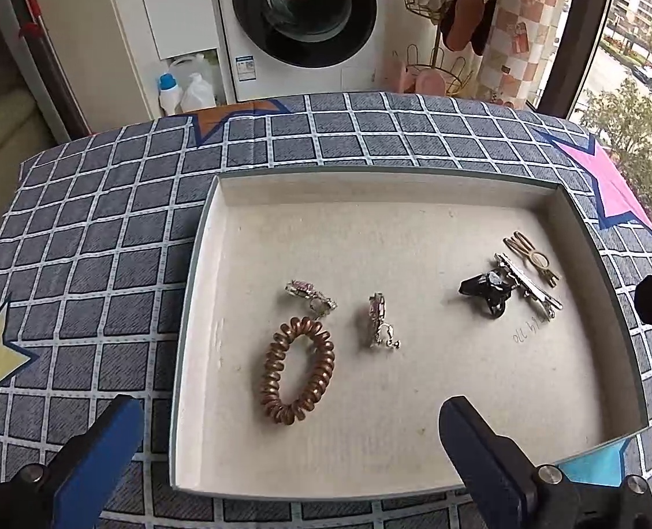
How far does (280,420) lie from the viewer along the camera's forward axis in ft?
0.566

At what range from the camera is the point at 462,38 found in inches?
36.62

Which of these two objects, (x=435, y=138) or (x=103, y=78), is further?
(x=103, y=78)

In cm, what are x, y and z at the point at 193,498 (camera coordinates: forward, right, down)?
(15.6, -7.1, 12.9)

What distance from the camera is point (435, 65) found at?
48.36 inches

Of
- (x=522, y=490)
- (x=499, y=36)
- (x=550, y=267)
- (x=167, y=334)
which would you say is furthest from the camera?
(x=499, y=36)

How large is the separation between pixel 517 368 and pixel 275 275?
173 millimetres

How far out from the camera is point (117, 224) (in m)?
0.269

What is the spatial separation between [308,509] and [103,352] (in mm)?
168

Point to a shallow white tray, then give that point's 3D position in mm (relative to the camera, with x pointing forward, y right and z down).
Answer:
(223,190), at (259, -77, -57)

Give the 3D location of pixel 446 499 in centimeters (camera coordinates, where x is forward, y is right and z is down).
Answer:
(16.0, 7.1, 12.9)

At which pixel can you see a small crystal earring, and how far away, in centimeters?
(310, 295), 21.4 centimeters

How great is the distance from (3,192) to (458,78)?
1.664m

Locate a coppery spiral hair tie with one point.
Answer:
[296,371]

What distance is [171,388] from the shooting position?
0.632 ft

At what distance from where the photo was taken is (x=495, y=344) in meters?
0.210

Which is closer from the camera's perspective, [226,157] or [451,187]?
[451,187]

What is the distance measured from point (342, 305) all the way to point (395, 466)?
10.4 centimetres

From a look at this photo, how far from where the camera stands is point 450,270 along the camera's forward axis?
242 millimetres

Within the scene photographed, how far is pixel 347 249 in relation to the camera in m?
0.251
